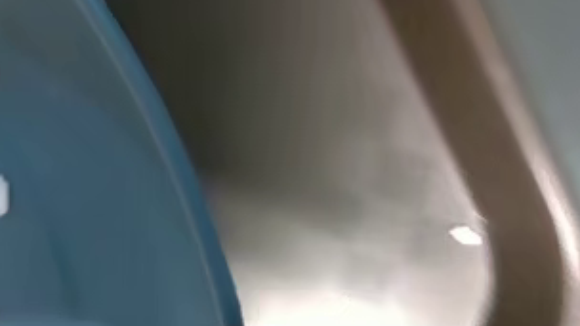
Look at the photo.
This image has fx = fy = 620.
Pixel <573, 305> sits 134 mm from the camera.
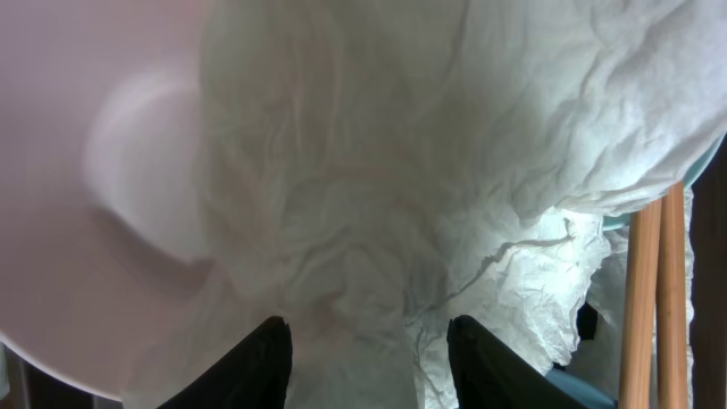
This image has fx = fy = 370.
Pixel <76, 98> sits 114 mm from the camera.
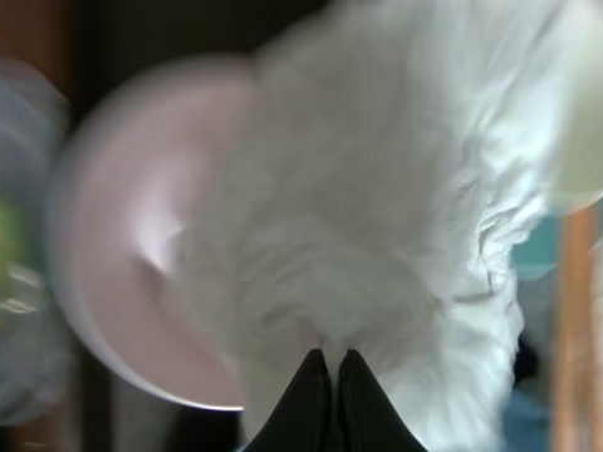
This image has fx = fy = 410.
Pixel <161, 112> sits 170 mm from the camera.
